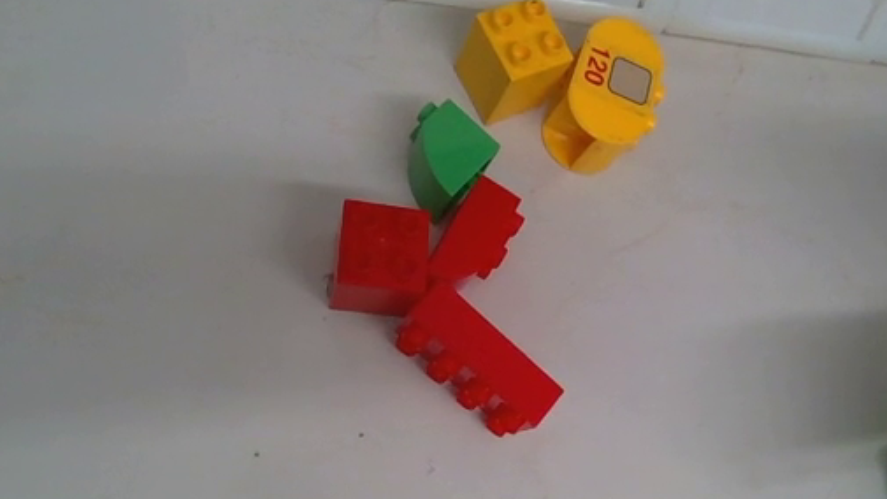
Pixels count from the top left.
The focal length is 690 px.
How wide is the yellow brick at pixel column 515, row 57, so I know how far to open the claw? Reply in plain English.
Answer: About 4.8 cm, judging by the image.
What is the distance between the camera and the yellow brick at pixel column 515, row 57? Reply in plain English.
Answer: Maybe 27.4 cm.
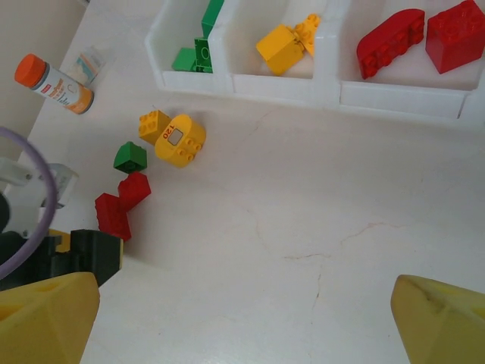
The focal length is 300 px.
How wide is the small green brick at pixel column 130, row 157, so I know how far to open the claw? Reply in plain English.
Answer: About 4.2 cm, judging by the image.
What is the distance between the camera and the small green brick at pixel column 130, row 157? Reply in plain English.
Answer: Maybe 39.1 cm.
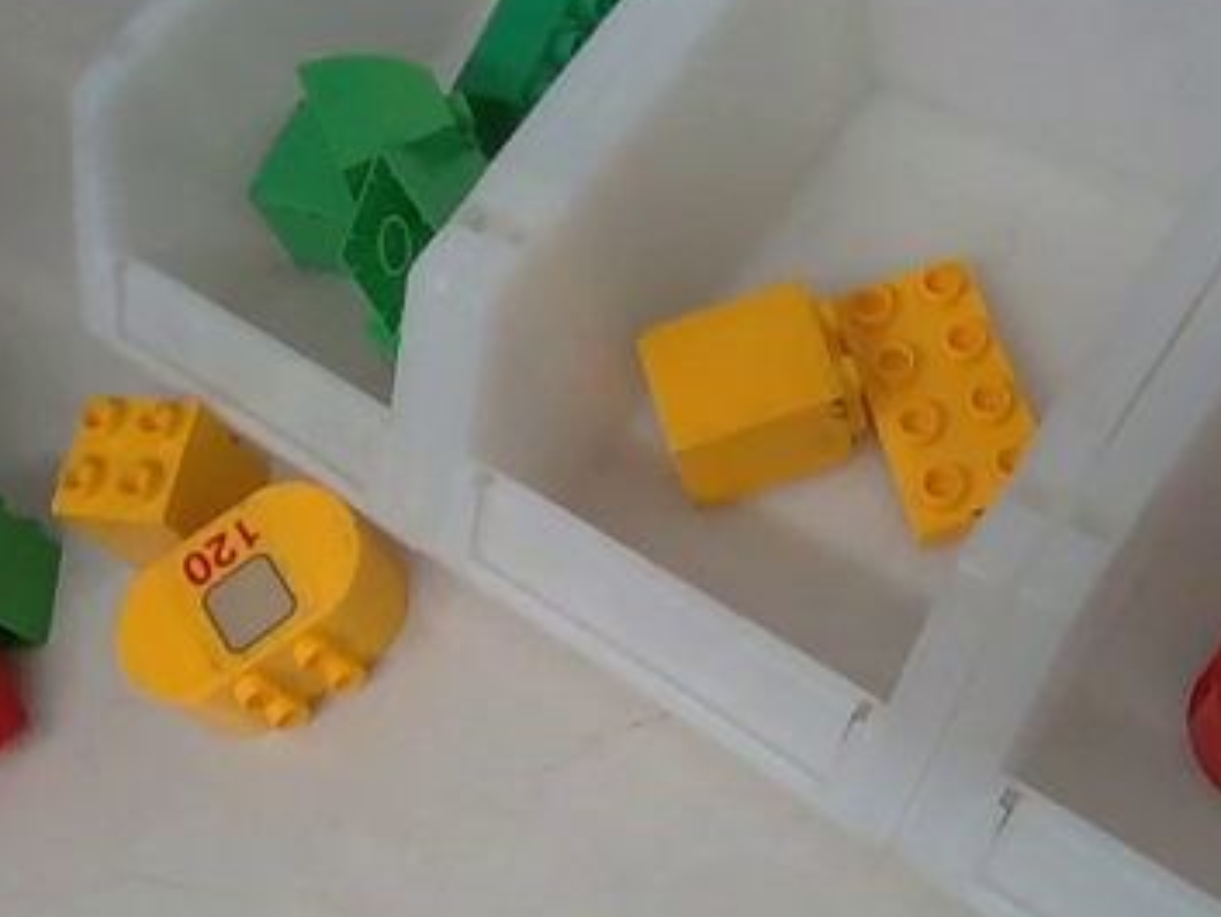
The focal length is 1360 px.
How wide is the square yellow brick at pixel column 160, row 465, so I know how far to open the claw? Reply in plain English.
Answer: About 3.8 cm, judging by the image.
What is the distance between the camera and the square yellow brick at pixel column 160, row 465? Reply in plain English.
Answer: Maybe 31.8 cm.
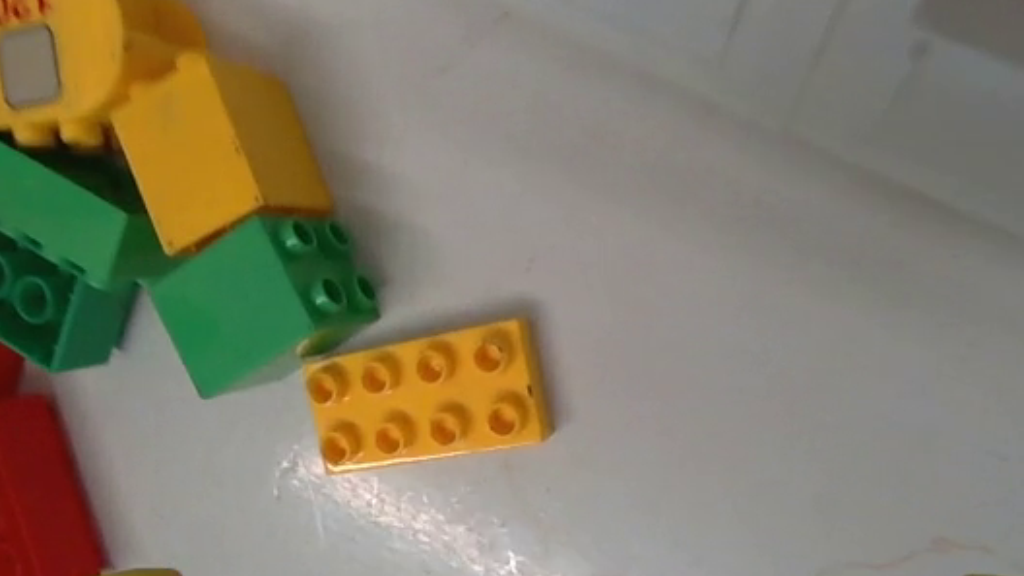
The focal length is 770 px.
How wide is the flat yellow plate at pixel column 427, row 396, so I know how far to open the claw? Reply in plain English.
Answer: About 3.1 cm, judging by the image.
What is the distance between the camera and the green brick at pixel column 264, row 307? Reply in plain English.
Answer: Maybe 18.2 cm.
